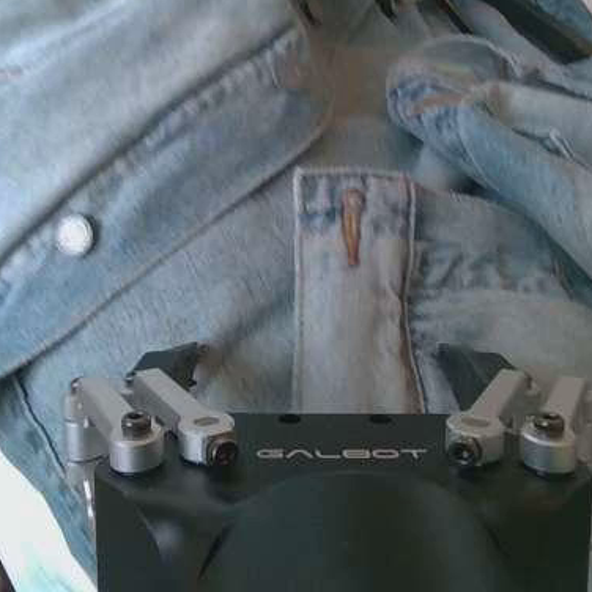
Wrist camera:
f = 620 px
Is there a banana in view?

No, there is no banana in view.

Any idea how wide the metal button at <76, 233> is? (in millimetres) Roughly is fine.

16mm

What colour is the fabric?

The fabric is light blue.

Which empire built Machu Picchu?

The Inca Empire

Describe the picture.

A robot gripper marked "GALBOT" is in front of faded blue denim clothing with a shiny button and a stitched buttonhole.

